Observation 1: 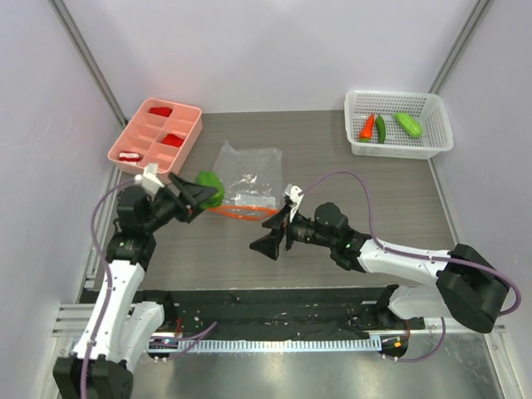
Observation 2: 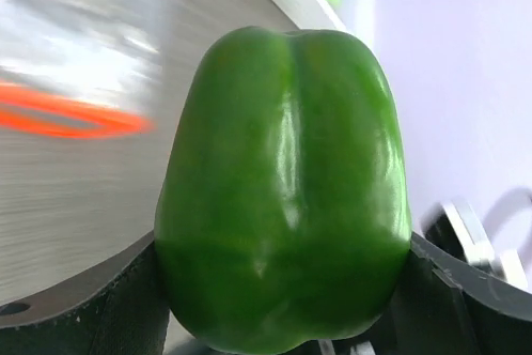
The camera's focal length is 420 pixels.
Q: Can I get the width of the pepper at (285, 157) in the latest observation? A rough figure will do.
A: Around 6 centimetres
